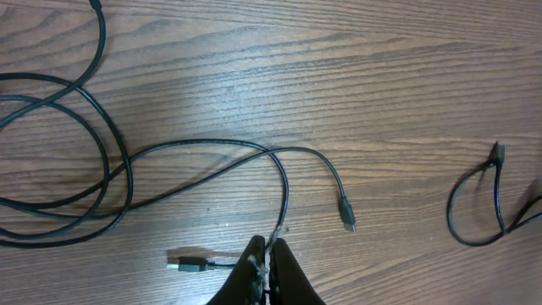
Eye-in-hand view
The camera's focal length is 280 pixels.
Depth ordering question: the spot at [145, 158] in front of the spot at [461, 159] relative to the camera?
yes
Which is farther from the spot the photo was taken from, the spot at [171, 239] or the spot at [421, 60]?
the spot at [421, 60]
Give an estimate of the distance between the spot at [171, 239] and the spot at [362, 196]. In inches, please.
approx. 8.9 in
Tell me the distance from the viewpoint to the spot at [412, 242]. In inches, please.
approx. 14.7 in
Which sits closer to the camera, the spot at [14, 213] or the spot at [362, 196], in this frame?
the spot at [14, 213]
